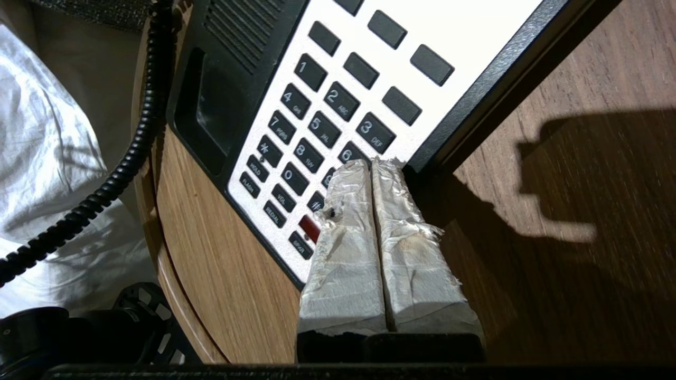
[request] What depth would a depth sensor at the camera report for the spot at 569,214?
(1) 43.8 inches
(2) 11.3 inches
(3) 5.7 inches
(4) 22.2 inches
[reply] 3
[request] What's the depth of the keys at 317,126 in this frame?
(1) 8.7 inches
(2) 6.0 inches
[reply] 2
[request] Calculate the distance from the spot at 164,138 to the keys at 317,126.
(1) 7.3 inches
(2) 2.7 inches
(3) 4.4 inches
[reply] 1
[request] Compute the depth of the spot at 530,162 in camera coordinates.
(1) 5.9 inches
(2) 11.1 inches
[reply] 1
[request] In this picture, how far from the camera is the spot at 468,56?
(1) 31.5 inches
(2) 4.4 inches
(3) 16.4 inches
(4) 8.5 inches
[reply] 2
